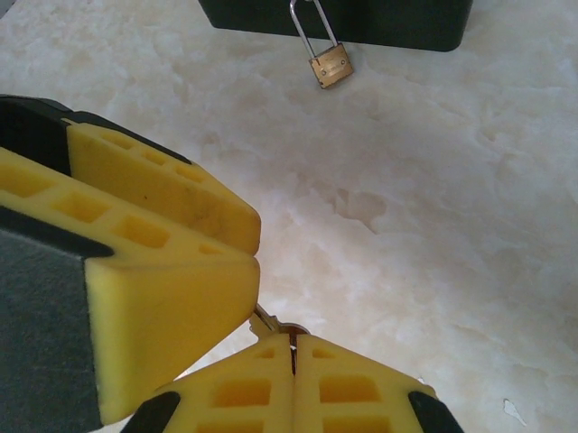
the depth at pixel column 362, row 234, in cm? 26.5 centimeters.
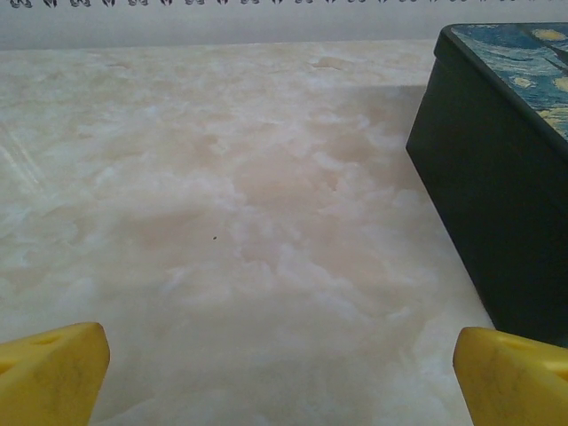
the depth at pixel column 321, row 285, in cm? 18.6 centimeters.
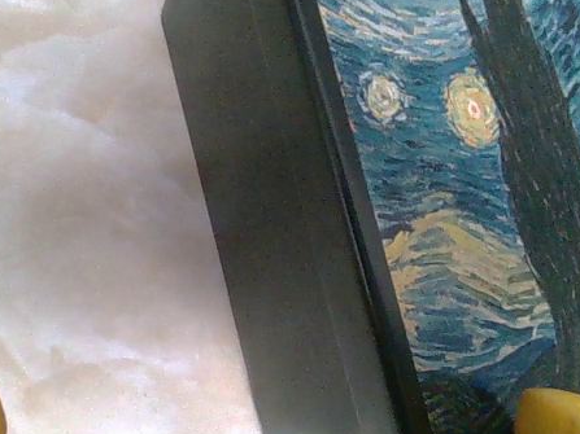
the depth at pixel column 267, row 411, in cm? 15.0 centimeters.
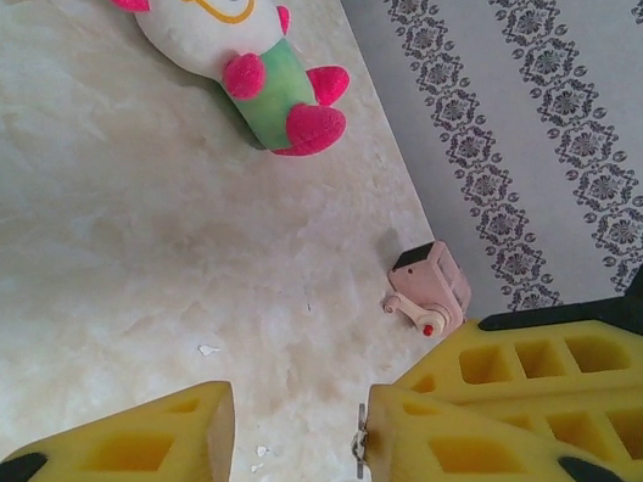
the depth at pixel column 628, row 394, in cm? 9.8 centimeters.
